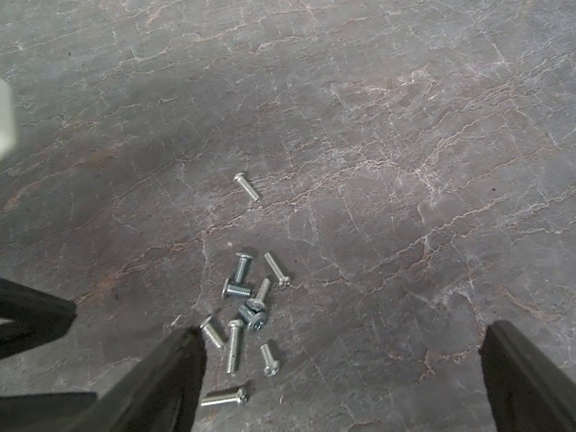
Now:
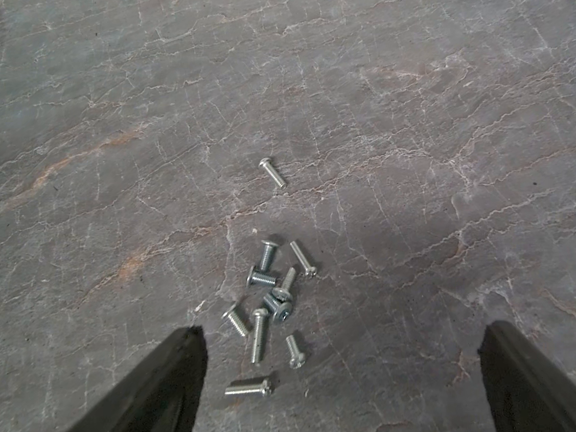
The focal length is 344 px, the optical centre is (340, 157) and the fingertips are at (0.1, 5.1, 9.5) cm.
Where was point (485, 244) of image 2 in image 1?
[449, 248]
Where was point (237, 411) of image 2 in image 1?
[213, 421]
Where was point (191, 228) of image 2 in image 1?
[166, 244]
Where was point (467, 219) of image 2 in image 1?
[432, 225]
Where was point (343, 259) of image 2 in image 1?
[315, 268]
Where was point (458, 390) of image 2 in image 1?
[424, 387]
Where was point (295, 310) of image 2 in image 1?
[269, 320]
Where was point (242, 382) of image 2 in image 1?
[218, 393]
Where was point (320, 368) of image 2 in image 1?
[294, 375]
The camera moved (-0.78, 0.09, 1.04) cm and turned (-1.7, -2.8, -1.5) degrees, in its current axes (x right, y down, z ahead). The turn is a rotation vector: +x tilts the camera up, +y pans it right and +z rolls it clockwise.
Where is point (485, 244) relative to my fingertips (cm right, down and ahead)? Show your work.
In image 1: (449, 248)
Lens distortion: small
Without the rotation = (449, 248) rotated by (1.7, 2.8, 1.5) degrees = (465, 242)
Shift in x = 465 - 485 = -20 px
Pixels from centre = 465 - 340 = 125 px
Depth = (focal length * move right - pixels from centre * move ahead) / shift = (344 * (-0.78) - 125 * 1.04) / (-20) = (-268.32 - 130) / (-20) = -398.32 / (-20) = 19.9 cm
Right of the camera ≈ 8.4 cm
Down from the camera ≈ 4.7 cm
From the fingertips = (right, down, depth) - fingertips = (8.4, 4.7, 19.9) - (0.1, 5.1, 9.5) = (8.3, -0.4, 10.4) cm
Between the fingers? no
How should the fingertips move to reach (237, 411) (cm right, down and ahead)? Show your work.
In image 1: (213, 421)
Lens distortion: small
Without the rotation = (213, 421) rotated by (1.7, 2.8, 1.5) degrees = (228, 398)
Shift in y = 398 - 411 = -13 px
Pixels from centre = 398 - 157 = 241 px
Depth = (focal length * move down - pixels from centre * move ahead) / shift = (344 * 0.09 - 241 * 1.04) / (-13) = (30.96 - 250.64) / (-13) = -219.68 / (-13) = 16.9 cm
Right of the camera ≈ -5.1 cm
Down from the camera ≈ 11.7 cm
From the fingertips = (right, down, depth) - fingertips = (-5.1, 11.7, 16.9) - (0.1, 5.1, 9.5) = (-5.2, 6.6, 7.4) cm
Between the fingers? no
